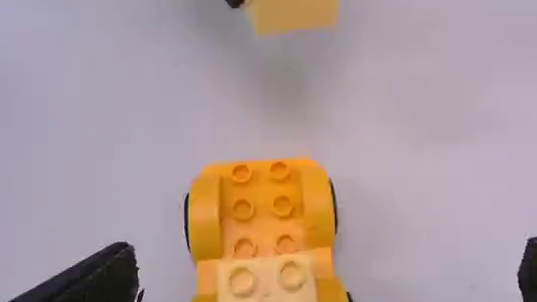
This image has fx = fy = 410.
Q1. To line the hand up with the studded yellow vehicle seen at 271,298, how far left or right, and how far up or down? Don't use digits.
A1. left: two centimetres; down: four centimetres

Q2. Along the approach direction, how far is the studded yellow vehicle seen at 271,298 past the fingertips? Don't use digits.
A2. two centimetres

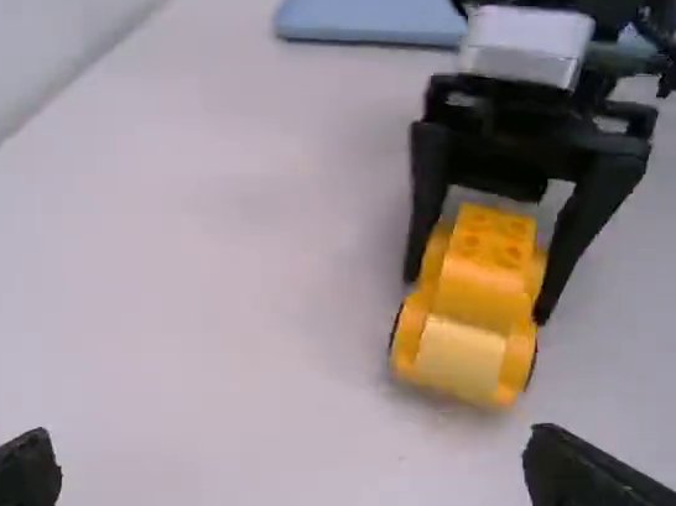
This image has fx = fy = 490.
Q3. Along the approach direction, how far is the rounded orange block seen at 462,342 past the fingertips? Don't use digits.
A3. ten centimetres

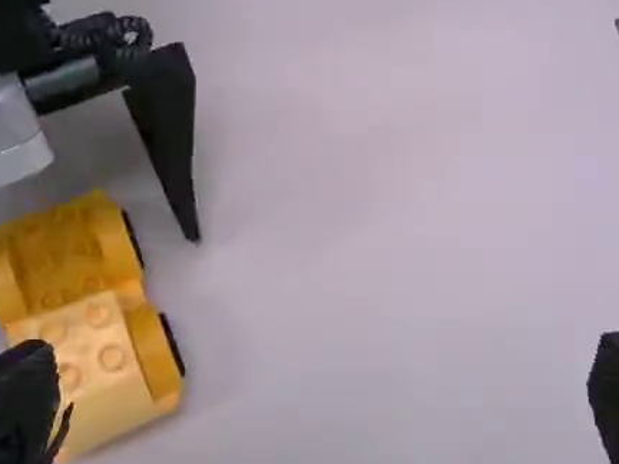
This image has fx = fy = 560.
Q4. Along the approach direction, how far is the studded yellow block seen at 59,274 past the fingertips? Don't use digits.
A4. eleven centimetres

